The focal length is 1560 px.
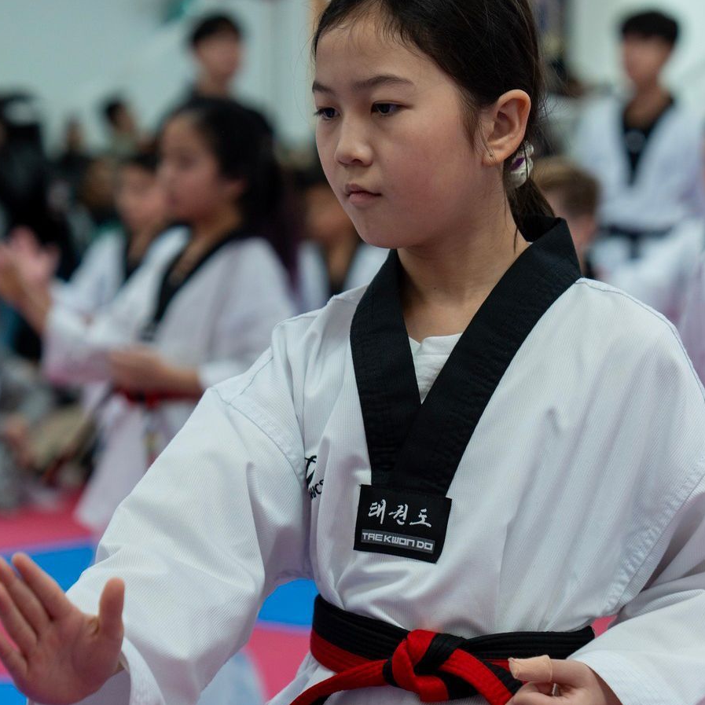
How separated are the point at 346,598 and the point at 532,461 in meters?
0.27

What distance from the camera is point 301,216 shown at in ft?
13.4

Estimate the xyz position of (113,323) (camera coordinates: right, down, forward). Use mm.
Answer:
(-604, -73, 3944)

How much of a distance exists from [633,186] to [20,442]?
3558mm

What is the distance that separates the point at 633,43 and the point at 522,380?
6.43 metres

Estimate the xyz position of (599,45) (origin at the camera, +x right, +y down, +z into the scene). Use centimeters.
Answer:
(178, -221, 1133)

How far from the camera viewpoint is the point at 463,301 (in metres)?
1.89

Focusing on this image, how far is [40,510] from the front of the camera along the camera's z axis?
28.0ft

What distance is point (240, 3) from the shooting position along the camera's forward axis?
10918 millimetres

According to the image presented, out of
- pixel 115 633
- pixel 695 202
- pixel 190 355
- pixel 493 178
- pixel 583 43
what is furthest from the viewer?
pixel 583 43

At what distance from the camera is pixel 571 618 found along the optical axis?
175 cm

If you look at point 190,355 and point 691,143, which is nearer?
point 190,355

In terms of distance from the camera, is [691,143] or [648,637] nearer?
[648,637]

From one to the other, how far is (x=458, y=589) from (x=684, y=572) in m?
0.27

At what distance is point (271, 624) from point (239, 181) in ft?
8.24

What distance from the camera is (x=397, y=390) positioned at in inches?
70.9

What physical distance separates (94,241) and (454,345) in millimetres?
8404

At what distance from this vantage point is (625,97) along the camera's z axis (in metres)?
8.56

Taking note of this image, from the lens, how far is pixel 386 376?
71.4 inches

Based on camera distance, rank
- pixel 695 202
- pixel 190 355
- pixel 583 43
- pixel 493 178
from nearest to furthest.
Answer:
pixel 493 178, pixel 190 355, pixel 695 202, pixel 583 43

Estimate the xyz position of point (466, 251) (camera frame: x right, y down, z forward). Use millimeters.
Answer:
(138, -123, 1893)

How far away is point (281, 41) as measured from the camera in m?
11.0

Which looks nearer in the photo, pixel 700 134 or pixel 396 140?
pixel 396 140
